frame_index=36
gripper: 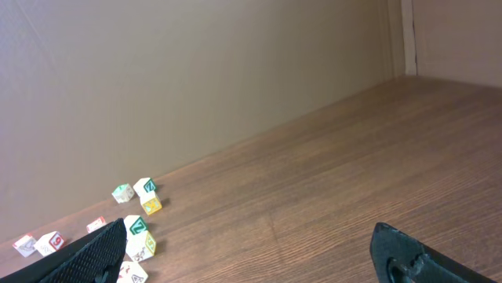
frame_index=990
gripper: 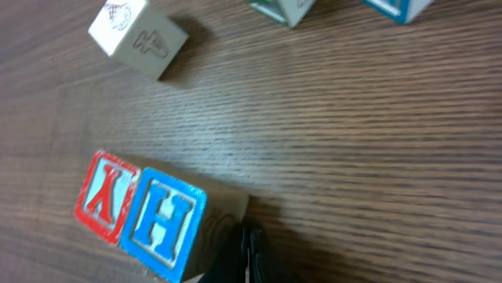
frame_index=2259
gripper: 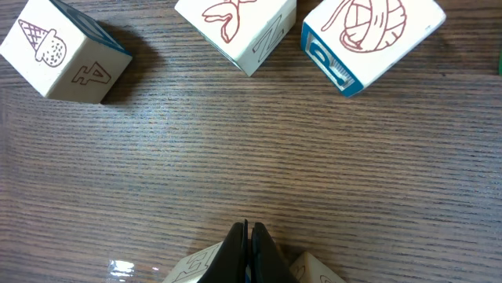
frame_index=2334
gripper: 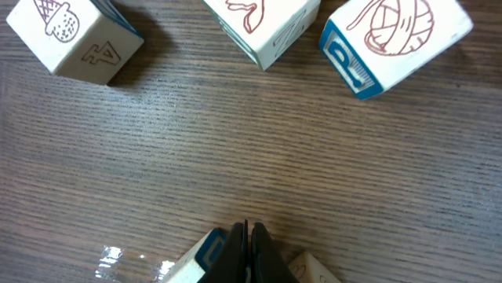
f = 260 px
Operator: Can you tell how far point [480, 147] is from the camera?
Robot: about 10.0 cm
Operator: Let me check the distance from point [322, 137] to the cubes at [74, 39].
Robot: about 10.2 cm
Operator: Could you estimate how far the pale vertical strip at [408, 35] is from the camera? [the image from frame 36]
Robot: about 60.4 cm
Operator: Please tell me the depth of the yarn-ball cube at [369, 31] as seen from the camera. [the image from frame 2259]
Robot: about 7.6 cm
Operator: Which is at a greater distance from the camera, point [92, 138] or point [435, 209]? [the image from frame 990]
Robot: point [92, 138]
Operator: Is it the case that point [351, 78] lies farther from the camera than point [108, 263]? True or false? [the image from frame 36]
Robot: true
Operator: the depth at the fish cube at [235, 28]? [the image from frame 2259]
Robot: about 8.2 cm
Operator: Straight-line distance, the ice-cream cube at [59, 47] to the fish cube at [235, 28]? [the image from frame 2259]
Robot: about 6.7 cm
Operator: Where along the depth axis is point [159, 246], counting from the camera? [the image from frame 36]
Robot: about 39.6 cm
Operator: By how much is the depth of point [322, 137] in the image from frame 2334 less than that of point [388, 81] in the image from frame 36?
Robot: 53.1 cm
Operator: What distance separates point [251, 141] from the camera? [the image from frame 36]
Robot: about 61.8 cm
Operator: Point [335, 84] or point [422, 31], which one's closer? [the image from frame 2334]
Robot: point [422, 31]
